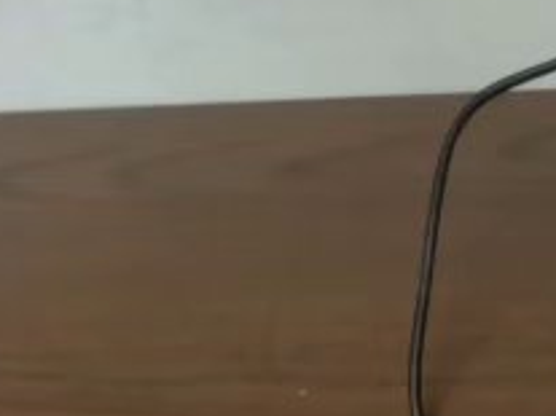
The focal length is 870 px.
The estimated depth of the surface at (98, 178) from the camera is 57.7 cm.
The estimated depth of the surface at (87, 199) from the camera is 55.7 cm.
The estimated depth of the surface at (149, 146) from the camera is 61.0 cm.
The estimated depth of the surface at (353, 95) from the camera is 63.7 cm.
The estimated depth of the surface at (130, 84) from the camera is 67.1 cm.
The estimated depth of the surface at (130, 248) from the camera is 49.7 cm.
